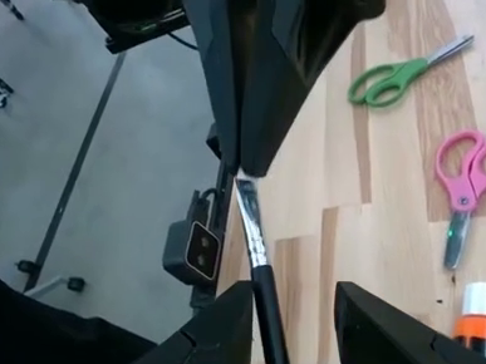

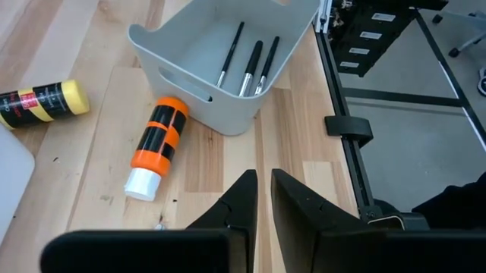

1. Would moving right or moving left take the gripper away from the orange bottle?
right
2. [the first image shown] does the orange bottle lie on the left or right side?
right
